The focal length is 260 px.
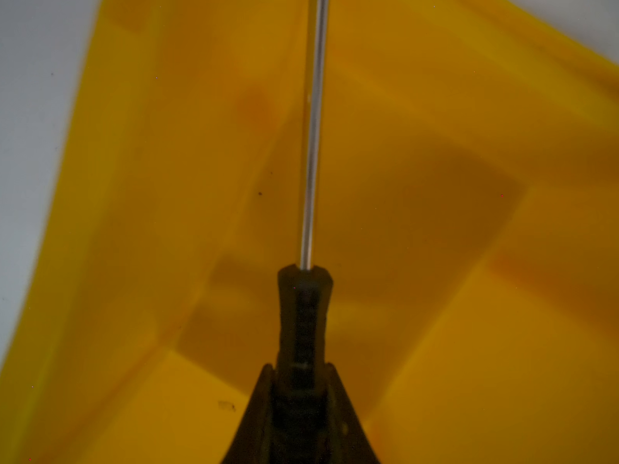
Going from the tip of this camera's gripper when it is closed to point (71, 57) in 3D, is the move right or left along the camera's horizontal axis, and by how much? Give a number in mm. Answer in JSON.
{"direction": "left", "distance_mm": 97}

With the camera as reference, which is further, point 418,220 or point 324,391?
point 418,220

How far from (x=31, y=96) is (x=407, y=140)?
0.542 feet

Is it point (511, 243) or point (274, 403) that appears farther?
point (511, 243)

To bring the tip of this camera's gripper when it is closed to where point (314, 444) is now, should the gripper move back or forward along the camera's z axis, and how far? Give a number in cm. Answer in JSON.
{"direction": "back", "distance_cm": 3.3}

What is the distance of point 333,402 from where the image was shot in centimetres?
6.6

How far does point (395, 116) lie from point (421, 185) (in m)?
0.027

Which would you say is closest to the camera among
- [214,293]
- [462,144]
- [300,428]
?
[300,428]

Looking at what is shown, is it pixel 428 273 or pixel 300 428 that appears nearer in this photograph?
pixel 300 428

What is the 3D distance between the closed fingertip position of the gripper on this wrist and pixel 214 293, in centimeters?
5.1

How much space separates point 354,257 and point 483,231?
51mm

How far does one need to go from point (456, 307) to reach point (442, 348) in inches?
0.71

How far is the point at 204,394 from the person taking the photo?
126 mm

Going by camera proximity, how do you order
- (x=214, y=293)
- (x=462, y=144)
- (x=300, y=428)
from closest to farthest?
(x=300, y=428) < (x=462, y=144) < (x=214, y=293)

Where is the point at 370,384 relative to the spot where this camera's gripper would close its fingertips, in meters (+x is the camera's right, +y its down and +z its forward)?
(0.033, 0.017, 0.029)

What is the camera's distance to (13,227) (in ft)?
0.395

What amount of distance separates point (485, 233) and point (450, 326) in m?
0.039

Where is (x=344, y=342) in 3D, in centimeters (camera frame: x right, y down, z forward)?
(1.6, 4.7, 12.1)

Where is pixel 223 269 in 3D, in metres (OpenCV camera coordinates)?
(-0.039, 0.016, 0.116)

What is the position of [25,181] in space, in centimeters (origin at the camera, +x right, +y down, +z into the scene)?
(-13.6, -2.2, 11.6)

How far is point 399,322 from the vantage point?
117 millimetres

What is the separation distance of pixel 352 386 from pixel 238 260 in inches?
3.02

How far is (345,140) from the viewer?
10.2 centimetres

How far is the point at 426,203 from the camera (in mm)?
106

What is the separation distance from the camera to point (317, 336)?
0.071 meters

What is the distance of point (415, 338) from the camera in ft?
0.386

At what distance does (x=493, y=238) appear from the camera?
10.6 centimetres
